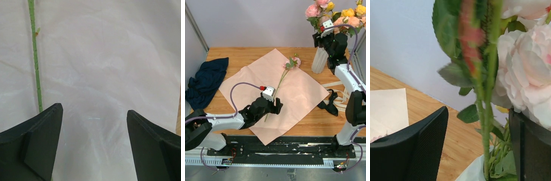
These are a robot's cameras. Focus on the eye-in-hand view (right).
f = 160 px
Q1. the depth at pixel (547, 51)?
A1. 9.3 cm

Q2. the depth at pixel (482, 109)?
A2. 11.6 cm

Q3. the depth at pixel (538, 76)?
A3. 9.3 cm

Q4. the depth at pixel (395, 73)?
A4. 55.7 cm

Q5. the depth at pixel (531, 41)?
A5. 9.3 cm

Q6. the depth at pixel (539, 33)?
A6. 9.7 cm

